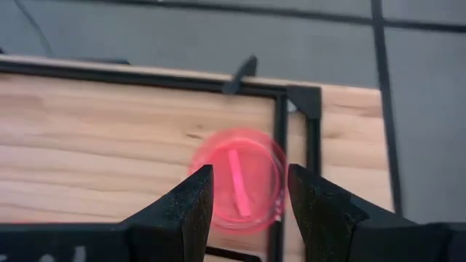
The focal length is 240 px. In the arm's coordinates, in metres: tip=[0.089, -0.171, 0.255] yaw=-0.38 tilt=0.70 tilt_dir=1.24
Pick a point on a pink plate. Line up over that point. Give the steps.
Pink plate: pixel (240, 183)
Spot straight below the gripper: (244, 203)
Error right in the image ≈ -0.006 m
Error up in the image ≈ 0.031 m
Image right, in the arm's axes = (cos(yaw), sin(yaw)) = (cos(-0.38), sin(-0.38)) = (0.929, -0.371)
Image up, in the arm's axes = (-sin(yaw), cos(yaw)) = (0.371, 0.929)
Move = error right * image right + error up * image up = -0.006 * (0.929, -0.371) + 0.031 * (0.371, 0.929) = (0.006, 0.031) m
Target = tip + move = (0.089, -0.171) + (0.006, 0.031) = (0.095, -0.140) m
Length of the move = sqrt(0.006^2 + 0.031^2) = 0.032 m
Lined up to begin with (within 0.02 m)? 0.032 >= 0.02, so no
